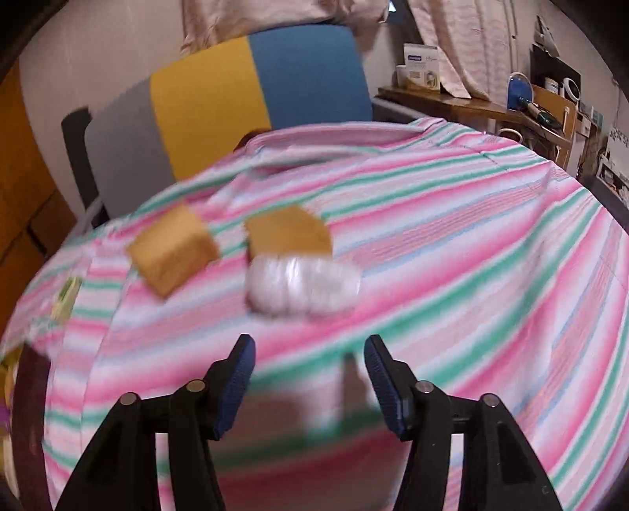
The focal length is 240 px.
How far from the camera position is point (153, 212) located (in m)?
0.294

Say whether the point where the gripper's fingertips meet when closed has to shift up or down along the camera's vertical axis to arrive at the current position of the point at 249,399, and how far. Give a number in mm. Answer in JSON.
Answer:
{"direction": "down", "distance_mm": 39}

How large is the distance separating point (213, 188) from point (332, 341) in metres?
0.255

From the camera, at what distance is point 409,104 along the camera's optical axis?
723 mm

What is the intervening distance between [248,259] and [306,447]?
0.526ft

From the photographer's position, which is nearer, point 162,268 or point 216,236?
point 162,268

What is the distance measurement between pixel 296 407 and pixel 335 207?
0.629 ft

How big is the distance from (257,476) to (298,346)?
0.285 feet

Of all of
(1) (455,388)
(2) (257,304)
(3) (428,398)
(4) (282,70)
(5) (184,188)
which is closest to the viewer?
(3) (428,398)

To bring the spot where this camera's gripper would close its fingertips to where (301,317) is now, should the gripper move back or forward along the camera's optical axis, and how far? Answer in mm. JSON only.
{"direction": "forward", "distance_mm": 36}

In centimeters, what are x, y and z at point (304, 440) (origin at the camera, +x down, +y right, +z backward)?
(9.0, -0.3, -10.9)

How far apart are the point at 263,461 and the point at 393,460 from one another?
0.070 metres

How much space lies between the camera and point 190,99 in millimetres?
568

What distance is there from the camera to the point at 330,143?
1.178ft

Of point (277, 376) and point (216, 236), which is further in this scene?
point (216, 236)

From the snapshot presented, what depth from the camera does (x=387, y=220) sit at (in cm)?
22.0

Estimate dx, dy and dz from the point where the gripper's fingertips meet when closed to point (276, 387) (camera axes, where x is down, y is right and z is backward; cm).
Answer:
(3.1, -2.0, -0.4)

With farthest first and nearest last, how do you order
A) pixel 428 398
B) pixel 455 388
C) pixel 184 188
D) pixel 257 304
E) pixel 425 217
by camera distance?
pixel 184 188, pixel 425 217, pixel 257 304, pixel 455 388, pixel 428 398

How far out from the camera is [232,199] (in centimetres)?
27.0

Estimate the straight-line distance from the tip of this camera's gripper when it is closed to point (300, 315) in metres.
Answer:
0.036

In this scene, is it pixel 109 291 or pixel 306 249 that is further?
pixel 109 291

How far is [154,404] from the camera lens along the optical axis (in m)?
0.061

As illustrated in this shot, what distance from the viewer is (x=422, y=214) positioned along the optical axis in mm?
218

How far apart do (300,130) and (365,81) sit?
59.4 centimetres

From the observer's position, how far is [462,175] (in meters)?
0.259

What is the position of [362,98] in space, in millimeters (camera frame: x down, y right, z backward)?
(-617, 187, -667)

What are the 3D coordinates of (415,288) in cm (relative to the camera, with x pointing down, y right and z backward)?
(1.0, 7.9, -16.6)
